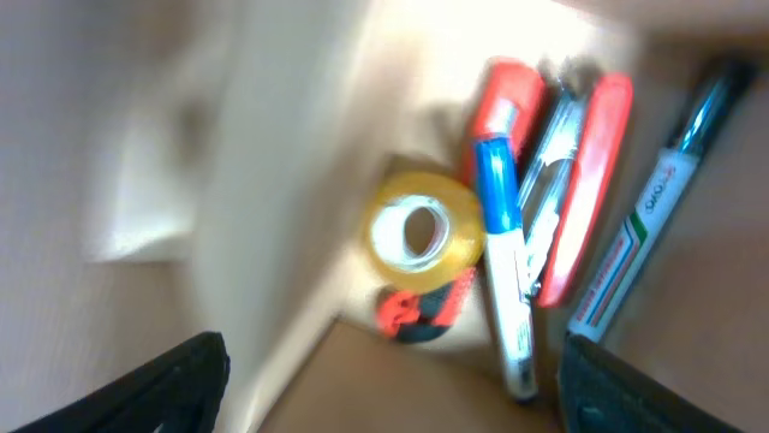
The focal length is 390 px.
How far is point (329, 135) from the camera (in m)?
0.203
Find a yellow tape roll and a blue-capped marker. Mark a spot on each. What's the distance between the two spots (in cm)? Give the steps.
Yellow tape roll: pixel (415, 191), depth ≈ 17.7 cm
Blue-capped marker: pixel (506, 254), depth ≈ 17.8 cm
Gap in the image plane ≈ 5.1 cm
Depth gap = 17.8 - 17.7 = 0.1 cm
Total distance = √(gap in the image plane² + depth gap²) = √(5.1² + 0.1²) = 5.1 cm
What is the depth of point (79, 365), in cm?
26.9
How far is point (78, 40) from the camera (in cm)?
21.2
